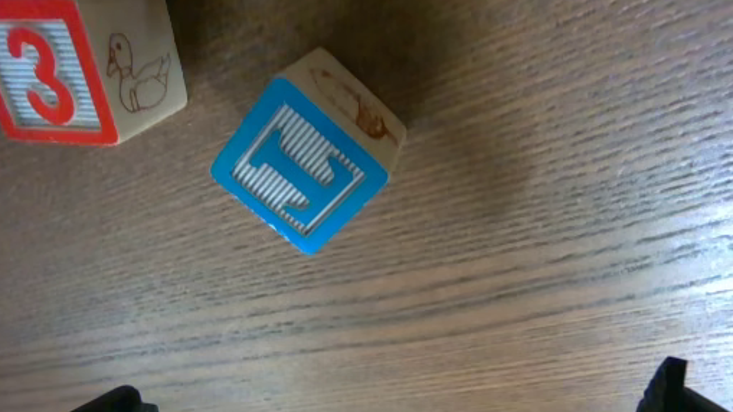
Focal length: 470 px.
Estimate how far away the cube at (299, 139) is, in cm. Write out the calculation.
Real span ≈ 2.9 cm
Edges: (257, 104), (369, 198)
Span in the image = √((369 - 257)² + (198 - 104)²) = 146 px
Distance = focal length · real span / span in the image = 470 · 2.9 / 146 = 9.3 cm
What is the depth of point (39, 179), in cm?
15.3
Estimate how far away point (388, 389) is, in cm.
17.7
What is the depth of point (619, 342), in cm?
14.5
